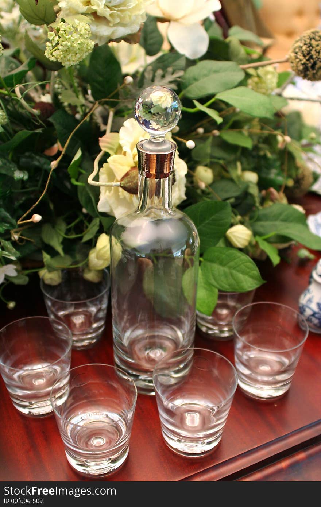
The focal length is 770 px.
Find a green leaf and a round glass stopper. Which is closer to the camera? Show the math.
Green leaf: pixel (210, 78), depth ≈ 86.4 cm
Round glass stopper: pixel (158, 111), depth ≈ 69.1 cm
Depths: 69.1 < 86.4
Answer: round glass stopper
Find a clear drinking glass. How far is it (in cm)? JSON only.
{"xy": [193, 399], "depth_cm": 78.6}
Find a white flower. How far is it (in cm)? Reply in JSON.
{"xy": [122, 167], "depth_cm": 77.4}
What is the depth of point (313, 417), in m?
0.787
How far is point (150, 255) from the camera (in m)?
0.768
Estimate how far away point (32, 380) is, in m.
0.791
